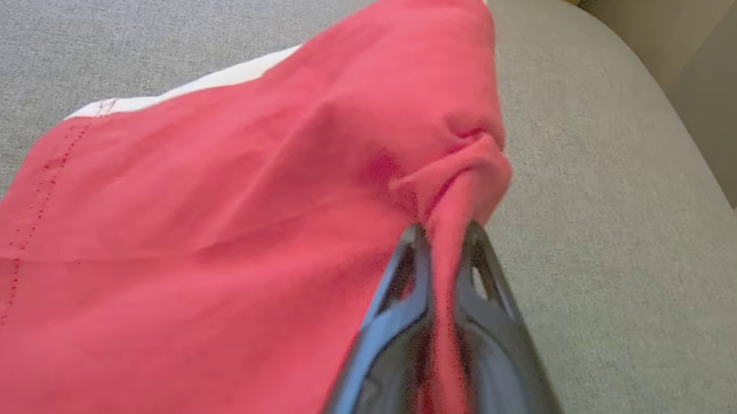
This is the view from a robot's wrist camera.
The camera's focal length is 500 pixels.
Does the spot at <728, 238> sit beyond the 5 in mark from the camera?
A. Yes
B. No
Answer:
A
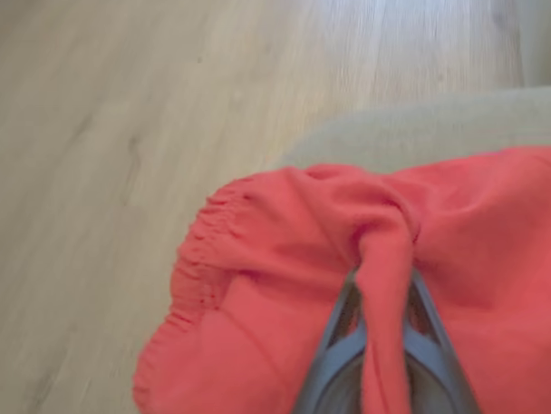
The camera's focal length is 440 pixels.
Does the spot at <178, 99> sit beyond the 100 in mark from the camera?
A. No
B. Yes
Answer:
A
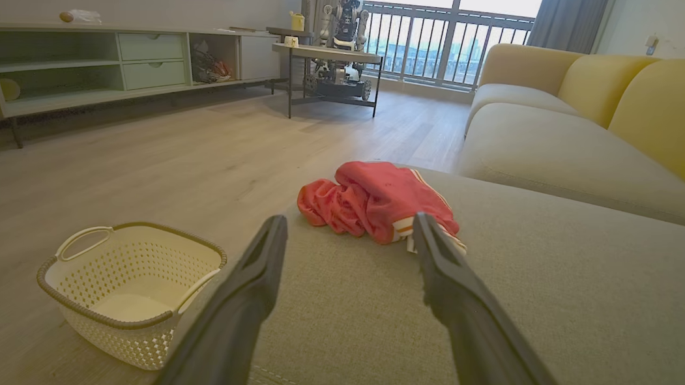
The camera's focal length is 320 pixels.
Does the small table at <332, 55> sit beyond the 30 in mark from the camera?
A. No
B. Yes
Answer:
B
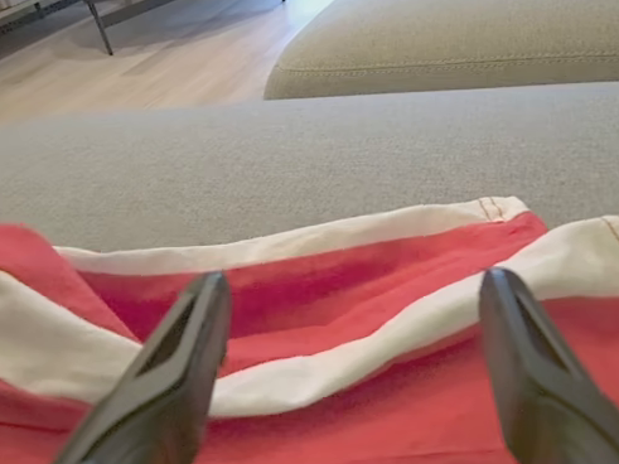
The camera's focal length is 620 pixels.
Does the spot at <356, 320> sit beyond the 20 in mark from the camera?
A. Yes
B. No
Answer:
B
